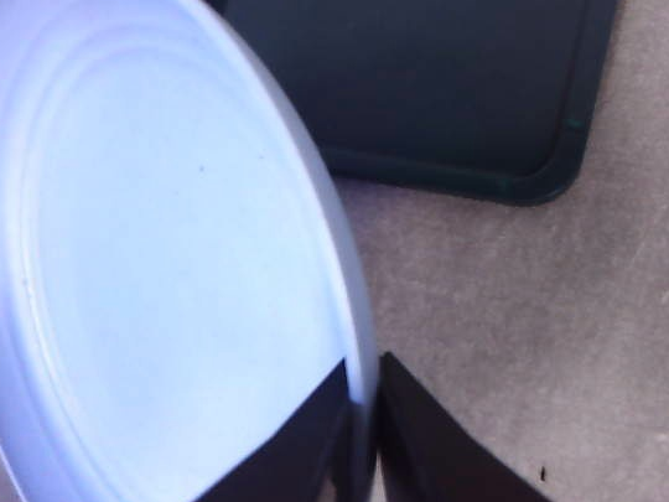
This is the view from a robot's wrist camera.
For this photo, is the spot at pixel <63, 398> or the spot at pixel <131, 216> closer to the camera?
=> the spot at pixel <131, 216>
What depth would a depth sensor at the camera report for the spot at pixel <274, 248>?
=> 144 mm
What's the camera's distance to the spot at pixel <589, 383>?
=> 229 mm
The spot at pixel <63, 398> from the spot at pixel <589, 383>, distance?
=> 207 mm
